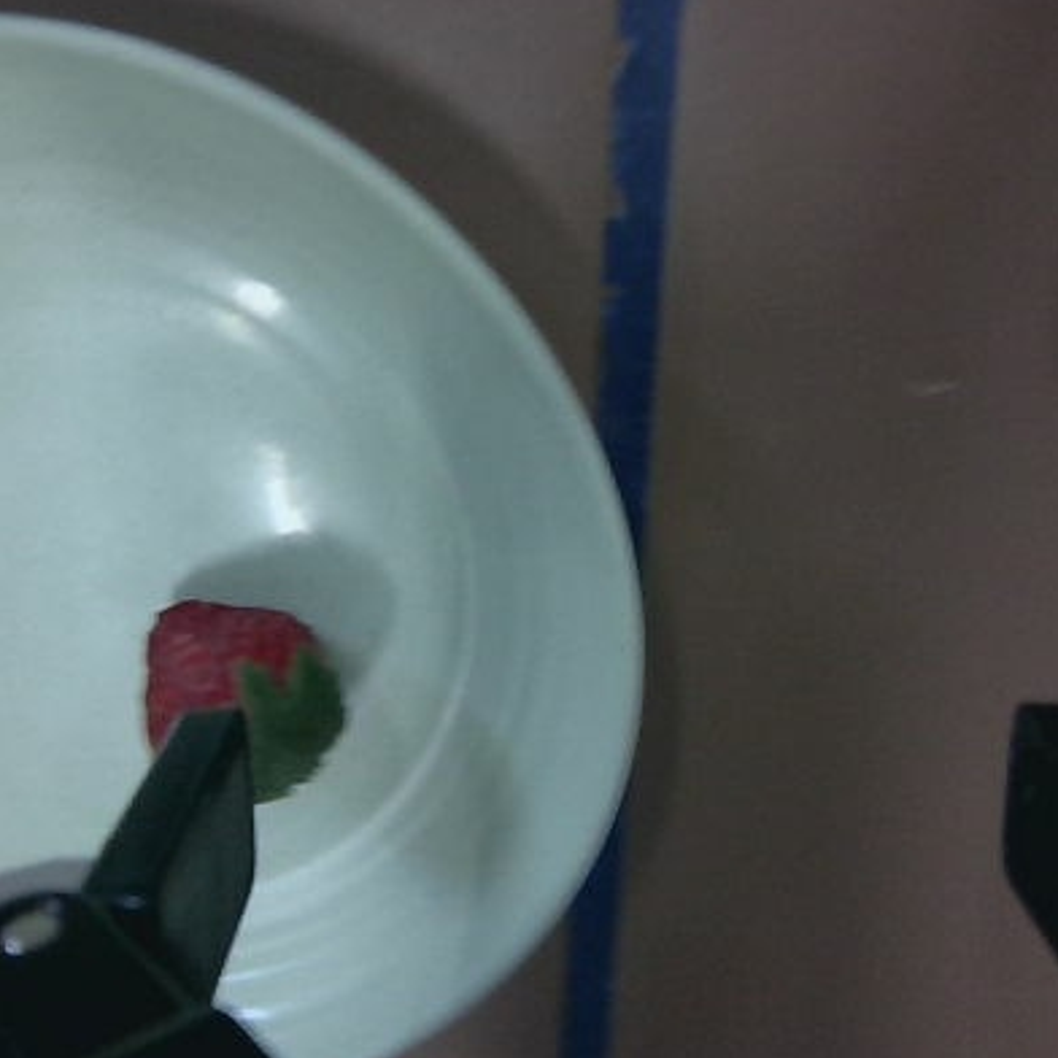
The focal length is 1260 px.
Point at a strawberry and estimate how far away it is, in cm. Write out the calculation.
Position in the image: (217, 657)
Opposite edges: (147, 644), (332, 737)
Span in pixels = √((332 - 147)² + (737 - 644)²) = 207 px
True span ≈ 3.4 cm
Depth = focal length × true span / span in pixels = 1260 × 3.4 / 207 = 20.7 cm
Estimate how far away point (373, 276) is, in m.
0.190
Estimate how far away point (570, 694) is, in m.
0.213
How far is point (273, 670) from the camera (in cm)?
19.8
